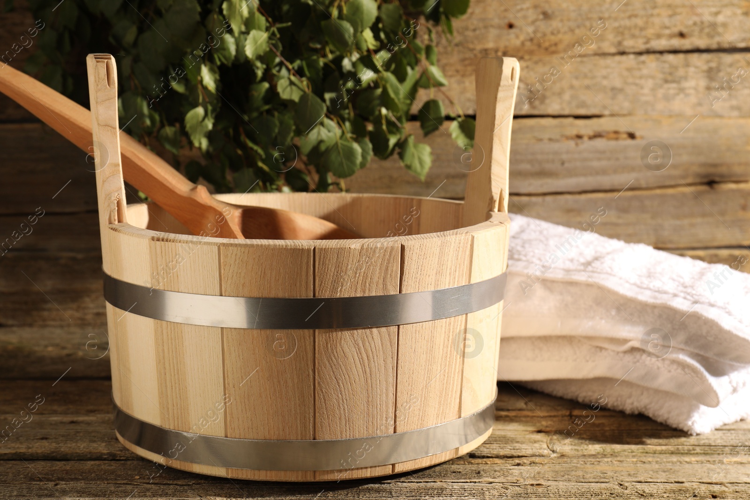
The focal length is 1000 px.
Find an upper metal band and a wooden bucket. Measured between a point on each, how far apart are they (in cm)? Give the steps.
Upper metal band: at (302, 306), depth: about 60.7 cm
Wooden bucket: at (313, 324), depth: about 61.1 cm
Gap in the image plane: about 1.3 cm
Depth gap = 61.1 - 60.7 = 0.4 cm
Total distance = sqrt(gap in the image plane^2 + depth gap^2) = sqrt(1.3^2 + 0.4^2) = 1.4 cm
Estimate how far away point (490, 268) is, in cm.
66.3
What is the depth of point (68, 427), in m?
0.73
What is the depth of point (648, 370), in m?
0.75
